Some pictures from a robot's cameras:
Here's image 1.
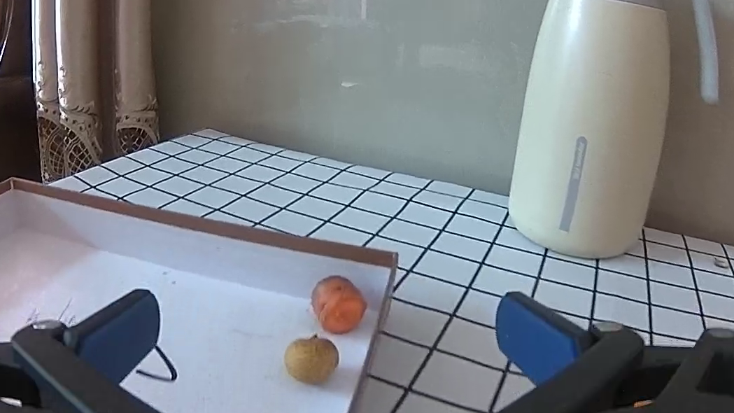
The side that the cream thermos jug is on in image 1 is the right.
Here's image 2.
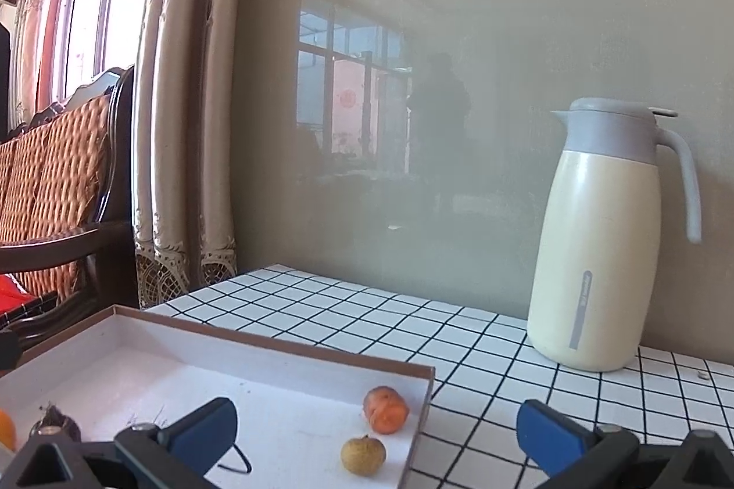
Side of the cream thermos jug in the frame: right.
